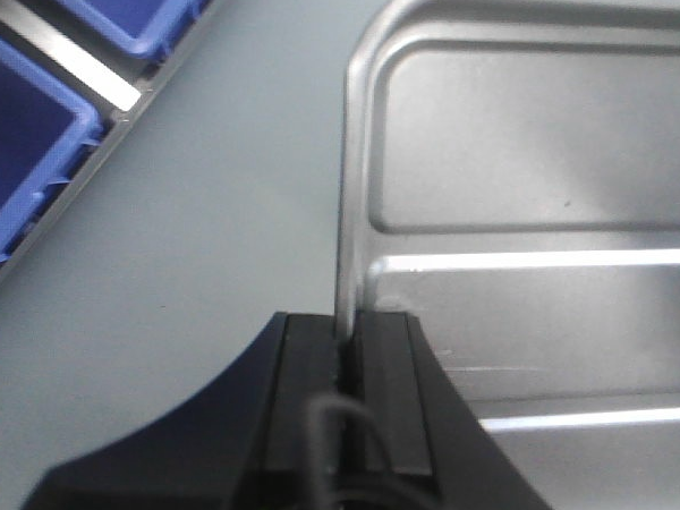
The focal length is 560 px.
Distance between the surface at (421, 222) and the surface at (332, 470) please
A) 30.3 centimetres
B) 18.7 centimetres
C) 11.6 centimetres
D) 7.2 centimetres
D
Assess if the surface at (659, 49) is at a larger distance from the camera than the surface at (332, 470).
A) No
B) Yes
B
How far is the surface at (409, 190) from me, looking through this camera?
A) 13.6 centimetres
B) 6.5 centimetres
A
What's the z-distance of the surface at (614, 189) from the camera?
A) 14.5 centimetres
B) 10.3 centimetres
A
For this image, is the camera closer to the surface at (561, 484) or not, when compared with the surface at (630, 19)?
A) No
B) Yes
A
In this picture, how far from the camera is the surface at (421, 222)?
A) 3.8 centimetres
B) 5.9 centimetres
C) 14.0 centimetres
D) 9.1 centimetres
C
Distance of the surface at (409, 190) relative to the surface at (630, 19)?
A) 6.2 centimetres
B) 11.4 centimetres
A
